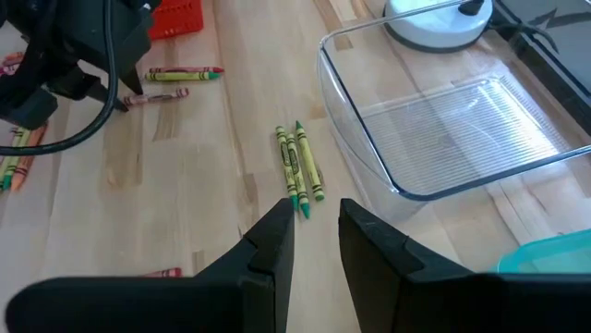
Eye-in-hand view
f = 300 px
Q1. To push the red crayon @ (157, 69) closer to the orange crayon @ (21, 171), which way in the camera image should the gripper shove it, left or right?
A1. left

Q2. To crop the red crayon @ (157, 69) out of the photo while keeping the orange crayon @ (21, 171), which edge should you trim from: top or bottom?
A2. top

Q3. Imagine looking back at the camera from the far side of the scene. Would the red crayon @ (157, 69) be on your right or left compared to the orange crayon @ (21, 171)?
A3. left

